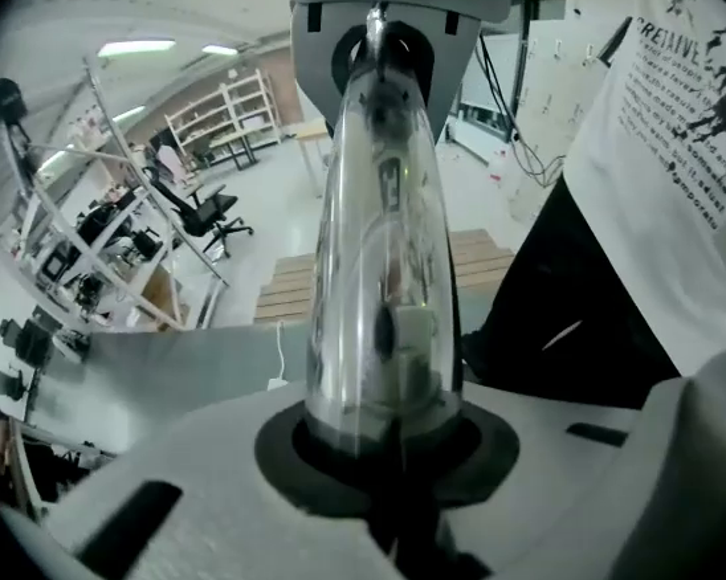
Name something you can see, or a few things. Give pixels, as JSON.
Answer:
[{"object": "metal tube", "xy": [382, 265]}]

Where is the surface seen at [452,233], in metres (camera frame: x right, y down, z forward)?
(0.729, -0.457, 1.494)

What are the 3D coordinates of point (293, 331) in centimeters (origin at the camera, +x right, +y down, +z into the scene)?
(-35.3, 21.4, 99.7)

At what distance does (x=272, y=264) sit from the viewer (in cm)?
177.6

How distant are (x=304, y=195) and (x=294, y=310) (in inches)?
74.86

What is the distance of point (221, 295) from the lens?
5.372 feet

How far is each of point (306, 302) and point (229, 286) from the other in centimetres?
99.8

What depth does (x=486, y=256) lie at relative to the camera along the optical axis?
1216 millimetres

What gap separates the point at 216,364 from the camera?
938 millimetres

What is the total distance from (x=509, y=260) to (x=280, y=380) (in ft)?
4.96

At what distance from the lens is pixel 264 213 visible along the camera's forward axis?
2331mm

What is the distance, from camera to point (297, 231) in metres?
2.01

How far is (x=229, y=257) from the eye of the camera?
1.93m

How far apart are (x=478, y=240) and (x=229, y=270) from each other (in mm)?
2265

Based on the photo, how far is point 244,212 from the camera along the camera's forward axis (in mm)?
2459
